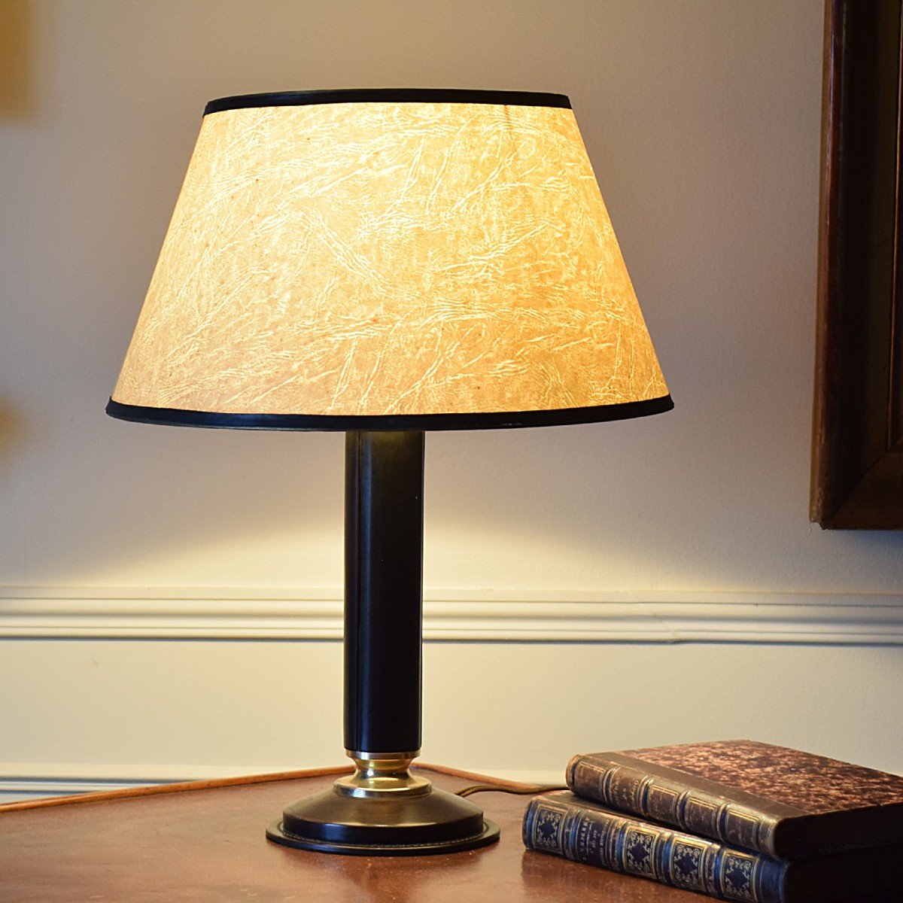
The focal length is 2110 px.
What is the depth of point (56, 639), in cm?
169.0
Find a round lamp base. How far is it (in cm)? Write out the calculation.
Position in the image: (384, 823)
Edge pixels: (270, 825), (497, 825)
Apparent span = 497 − 270 = 227 px
Actual span ≈ 14.8 cm
Distance = focal length × actual span / apparent span = 2110 × 14.8 / 227 = 137.6 cm
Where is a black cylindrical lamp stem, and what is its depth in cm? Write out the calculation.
Position in the image: (383, 591)
Edge pixels: (380, 751), (385, 432)
Apparent span = √((385 − 380)² + (751 − 432)²) = 319 px
Actual span ≈ 20.9 cm
Distance = focal length × actual span / apparent span = 2110 × 20.9 / 319 = 138.2 cm
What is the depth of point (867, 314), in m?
1.615
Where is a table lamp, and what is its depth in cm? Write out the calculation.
Position in the image: (388, 354)
Edge pixels: (378, 852), (393, 89)
Apparent span = √((393 − 378)² + (852 − 89)²) = 763 px
Actual span ≈ 46.1 cm
Distance = focal length × actual span / apparent span = 2110 × 46.1 / 763 = 127.5 cm
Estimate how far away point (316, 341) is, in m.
1.245
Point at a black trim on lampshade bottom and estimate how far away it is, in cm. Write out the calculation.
Position in the image: (391, 417)
Edge pixels: (111, 412), (671, 408)
Apparent span = √((671 − 111)² + (412 − 408)²) = 560 px
Actual span ≈ 33.1 cm
Distance = focal length × actual span / apparent span = 2110 × 33.1 / 560 = 124.7 cm
